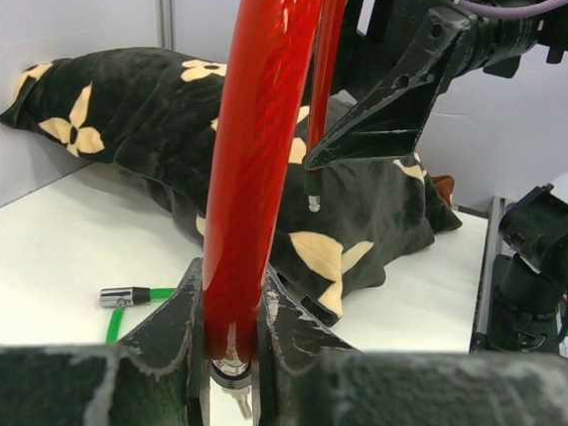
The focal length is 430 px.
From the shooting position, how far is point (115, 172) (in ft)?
2.595

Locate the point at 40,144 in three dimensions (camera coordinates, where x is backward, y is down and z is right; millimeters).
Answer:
(-730, -124, -440)

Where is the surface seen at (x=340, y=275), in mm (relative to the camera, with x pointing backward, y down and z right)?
(-467, 67, 58)

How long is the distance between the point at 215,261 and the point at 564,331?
22.46 inches

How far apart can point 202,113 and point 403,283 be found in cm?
35.5

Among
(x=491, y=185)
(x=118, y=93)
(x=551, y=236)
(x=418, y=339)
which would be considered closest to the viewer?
(x=551, y=236)

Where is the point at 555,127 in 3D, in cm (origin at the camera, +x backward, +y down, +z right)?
(-74.2, -13.9, 43.8)

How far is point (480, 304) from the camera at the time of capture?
57.0cm

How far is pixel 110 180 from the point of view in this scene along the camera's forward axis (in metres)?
0.764

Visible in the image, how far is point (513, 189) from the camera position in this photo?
81.2 centimetres

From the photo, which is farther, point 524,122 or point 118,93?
point 524,122

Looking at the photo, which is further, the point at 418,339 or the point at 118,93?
the point at 118,93

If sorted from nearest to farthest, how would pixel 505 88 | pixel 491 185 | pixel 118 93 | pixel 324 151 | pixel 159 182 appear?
pixel 324 151
pixel 159 182
pixel 118 93
pixel 505 88
pixel 491 185

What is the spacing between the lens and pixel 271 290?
4.41 inches

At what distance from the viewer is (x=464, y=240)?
69.6 cm

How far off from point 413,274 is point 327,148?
38.2 centimetres

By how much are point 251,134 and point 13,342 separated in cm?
48.4

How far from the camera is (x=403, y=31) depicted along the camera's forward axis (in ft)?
0.932

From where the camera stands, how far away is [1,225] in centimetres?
61.2

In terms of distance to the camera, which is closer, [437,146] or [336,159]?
[336,159]

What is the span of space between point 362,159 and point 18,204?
2.017 feet

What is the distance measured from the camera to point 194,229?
61.1 cm

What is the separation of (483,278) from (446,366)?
2.100 ft
